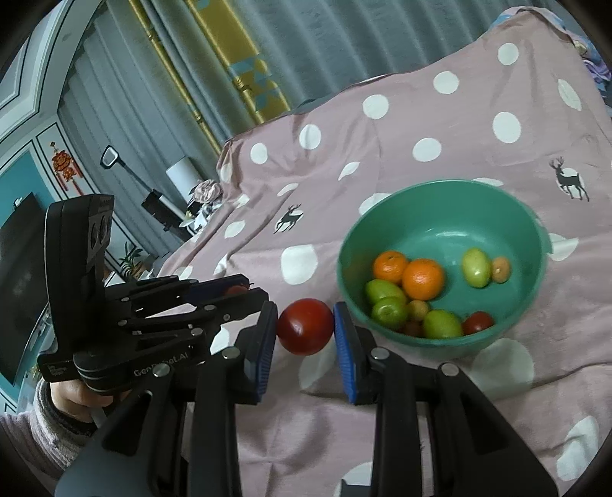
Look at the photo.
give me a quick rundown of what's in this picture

A hand-held gripper holds a round red item over a pink polka-dot cloth, next to a green bowl of small fruits, with curtains in the background.

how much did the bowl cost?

Can't tell the price from a photo.

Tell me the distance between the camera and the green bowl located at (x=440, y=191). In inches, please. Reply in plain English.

About 9.7 inches.

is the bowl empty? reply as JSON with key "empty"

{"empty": false}

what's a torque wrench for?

It tightens a bolt or nut to a set torque.

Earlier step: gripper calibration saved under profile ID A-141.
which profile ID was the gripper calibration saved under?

It was saved under A-141.

